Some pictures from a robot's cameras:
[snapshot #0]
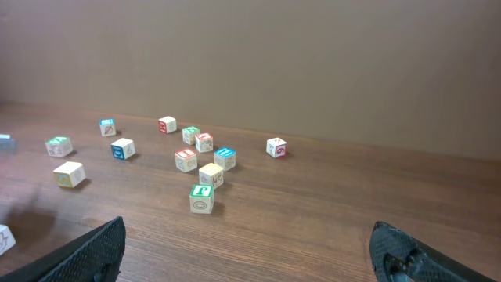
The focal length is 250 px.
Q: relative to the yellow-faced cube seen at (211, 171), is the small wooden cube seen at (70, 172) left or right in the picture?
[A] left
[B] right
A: [A] left
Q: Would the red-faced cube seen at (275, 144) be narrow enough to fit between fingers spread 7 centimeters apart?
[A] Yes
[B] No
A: [A] Yes
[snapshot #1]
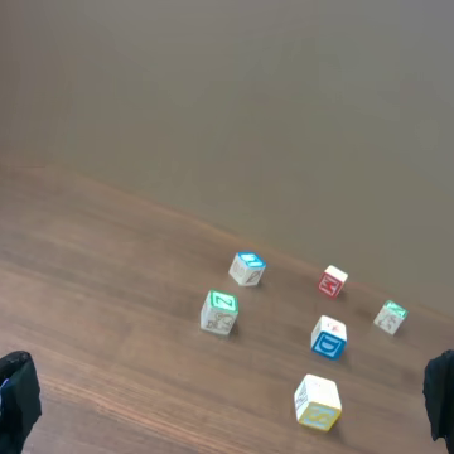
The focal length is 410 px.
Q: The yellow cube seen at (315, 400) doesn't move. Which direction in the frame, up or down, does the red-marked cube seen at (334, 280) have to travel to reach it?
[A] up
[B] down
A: [B] down
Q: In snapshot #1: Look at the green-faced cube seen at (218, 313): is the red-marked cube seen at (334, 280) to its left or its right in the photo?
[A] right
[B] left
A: [A] right
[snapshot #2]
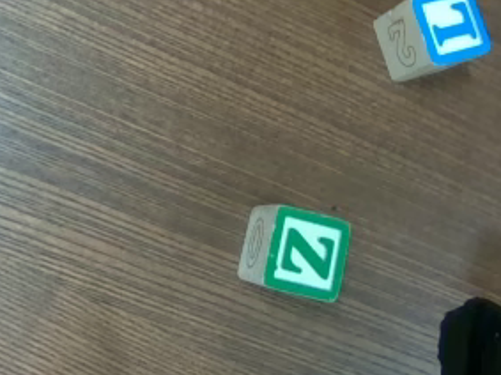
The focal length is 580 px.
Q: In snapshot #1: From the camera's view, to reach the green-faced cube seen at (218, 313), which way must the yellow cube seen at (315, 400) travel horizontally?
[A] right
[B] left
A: [B] left
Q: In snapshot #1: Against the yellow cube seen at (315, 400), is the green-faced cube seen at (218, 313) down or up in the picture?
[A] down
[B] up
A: [B] up
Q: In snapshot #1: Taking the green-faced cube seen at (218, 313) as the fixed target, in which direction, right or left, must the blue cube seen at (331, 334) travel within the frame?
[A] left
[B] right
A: [A] left
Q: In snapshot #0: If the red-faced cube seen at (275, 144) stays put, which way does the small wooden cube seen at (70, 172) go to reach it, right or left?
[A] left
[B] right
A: [B] right
